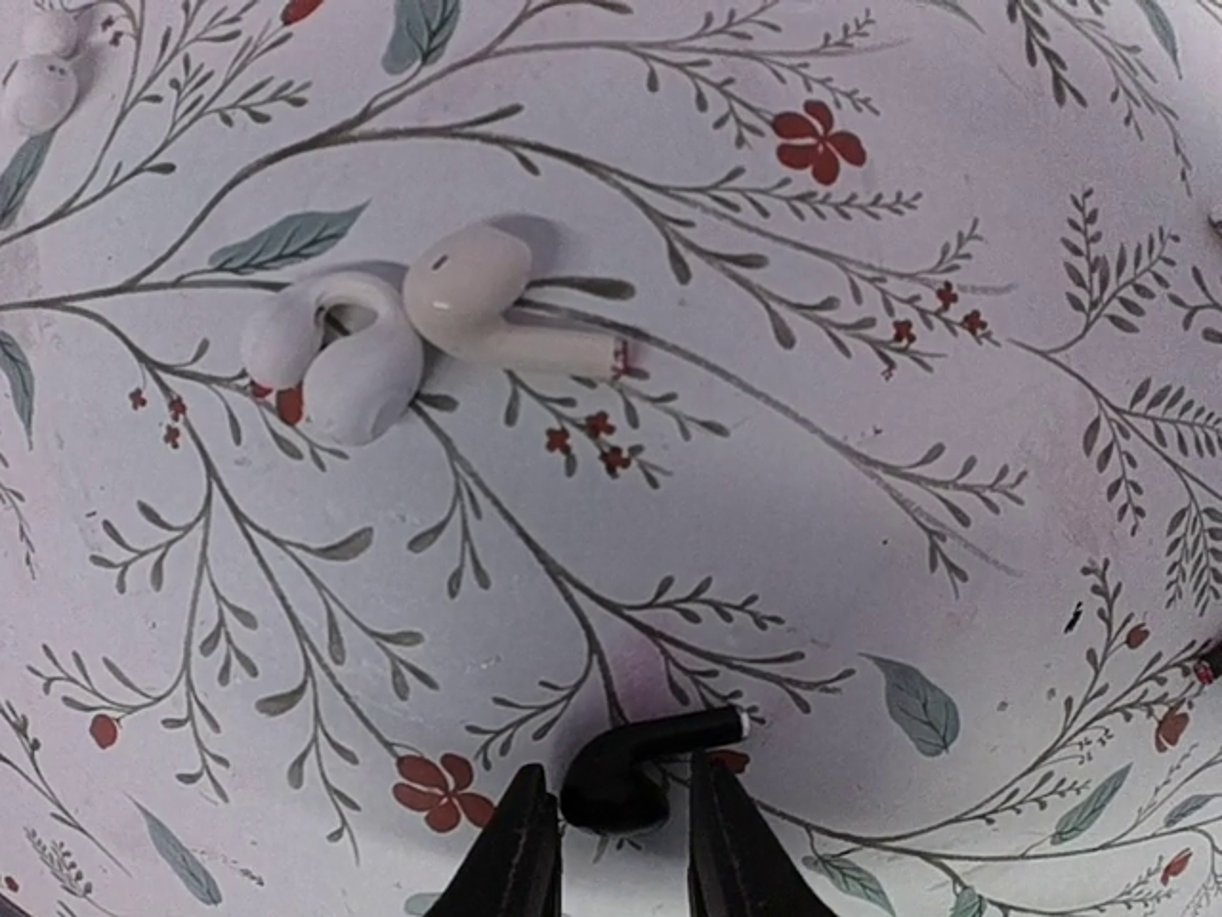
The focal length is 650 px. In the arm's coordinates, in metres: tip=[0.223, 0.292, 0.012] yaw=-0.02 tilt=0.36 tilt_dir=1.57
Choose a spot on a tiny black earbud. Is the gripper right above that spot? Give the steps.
Tiny black earbud: pixel (608, 793)
Spot straight below the gripper: (622, 782)
Offset right in the image ≈ -0.002 m
Offset up in the image ≈ -0.002 m
Image right, in the arm's axes = (cos(yaw), sin(yaw)) = (cos(-0.02), sin(-0.02)) = (1.000, -0.020)
Image up, in the arm's axes = (-sin(yaw), cos(yaw)) = (0.020, 1.000)
Move = offset right * image right + offset up * image up = -0.002 * (1.000, -0.020) + (-0.002) * (0.020, 1.000) = (-0.002, -0.002) m
New position = tip + move = (0.223, 0.292) + (-0.002, -0.002) = (0.221, 0.290) m
Distance to move = sqrt((-0.002)^2 + (-0.002)^2) = 0.003 m
Lined up (within 0.02 m)? 0.003 < 0.02, so yes
